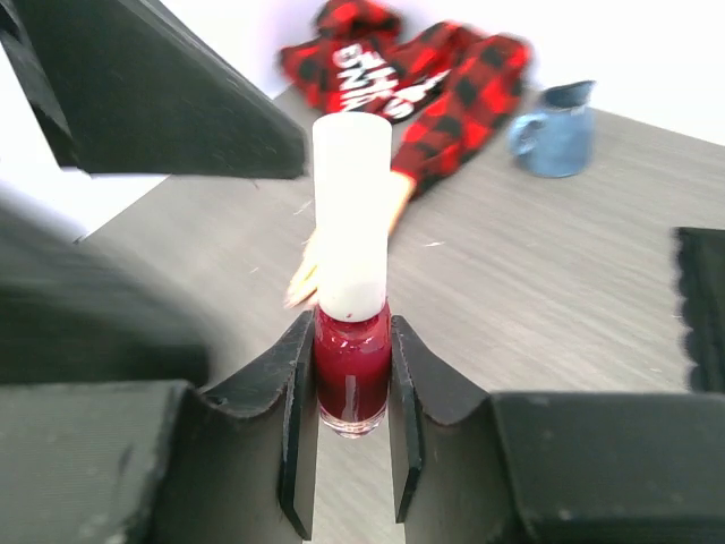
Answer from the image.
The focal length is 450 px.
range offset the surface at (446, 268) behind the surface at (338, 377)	15.5in.
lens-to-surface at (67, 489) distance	1.2in.
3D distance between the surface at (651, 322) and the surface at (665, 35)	14.4in.
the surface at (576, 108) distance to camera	19.8in.
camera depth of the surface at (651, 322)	16.7in.
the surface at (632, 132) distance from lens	22.8in.
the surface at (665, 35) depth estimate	21.1in.
